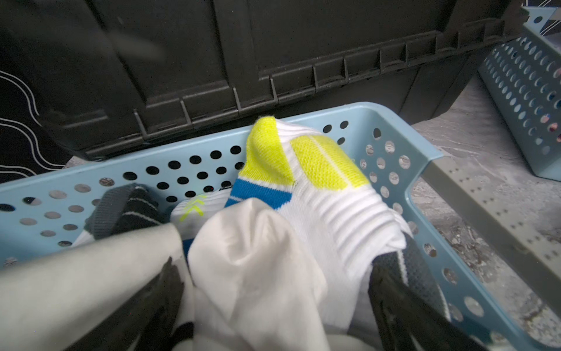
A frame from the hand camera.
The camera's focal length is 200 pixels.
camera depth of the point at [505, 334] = 8.0 centimetres.
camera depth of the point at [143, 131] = 11.4 centimetres.
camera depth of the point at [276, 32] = 11.9 centimetres.
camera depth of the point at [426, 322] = 6.1 centimetres.
